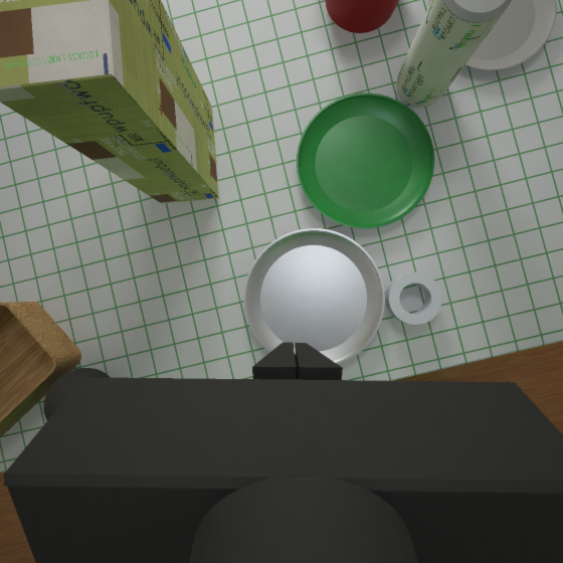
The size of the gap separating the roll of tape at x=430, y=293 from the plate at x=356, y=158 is 55 mm.
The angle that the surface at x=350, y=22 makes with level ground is 83 deg.
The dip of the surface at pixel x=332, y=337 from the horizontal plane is 0 deg.
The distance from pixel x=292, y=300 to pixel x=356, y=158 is 168 mm.
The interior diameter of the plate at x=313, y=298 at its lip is 144 mm.
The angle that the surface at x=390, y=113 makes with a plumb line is 69 deg.
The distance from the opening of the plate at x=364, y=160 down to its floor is 9 mm.
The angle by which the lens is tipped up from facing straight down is 3 deg.
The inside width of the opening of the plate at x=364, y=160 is 140 mm.
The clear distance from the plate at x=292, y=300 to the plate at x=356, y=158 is 9 mm.
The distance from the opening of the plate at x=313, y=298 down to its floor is 9 mm.
